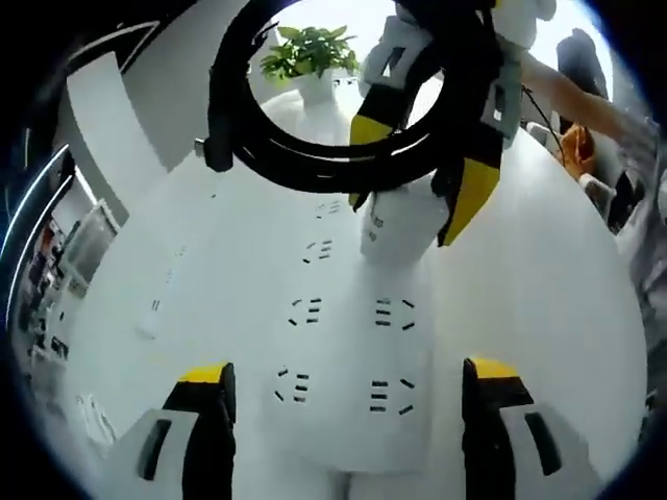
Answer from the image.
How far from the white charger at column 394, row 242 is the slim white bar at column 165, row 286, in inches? My estimate is 10.8 inches.
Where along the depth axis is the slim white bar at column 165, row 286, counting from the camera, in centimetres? Roughly 21.2 centimetres.
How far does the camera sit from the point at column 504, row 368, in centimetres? Close to 6.7 centimetres.
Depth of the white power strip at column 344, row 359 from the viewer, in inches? About 4.0 inches.
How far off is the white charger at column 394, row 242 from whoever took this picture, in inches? The white charger at column 394, row 242 sits about 4.4 inches away.
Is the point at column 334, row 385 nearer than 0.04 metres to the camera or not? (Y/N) N
